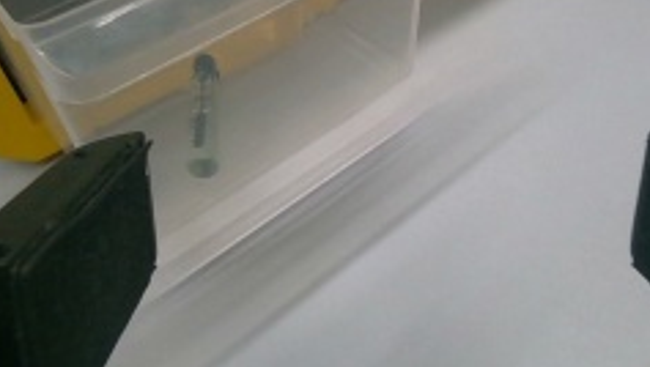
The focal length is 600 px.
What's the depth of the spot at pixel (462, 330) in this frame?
17.8 cm
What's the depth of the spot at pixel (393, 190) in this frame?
21.1 cm
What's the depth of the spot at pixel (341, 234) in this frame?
20.0 cm
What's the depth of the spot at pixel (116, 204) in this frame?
8.4 cm
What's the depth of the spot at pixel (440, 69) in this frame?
25.0 cm
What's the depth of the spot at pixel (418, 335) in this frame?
17.7 cm
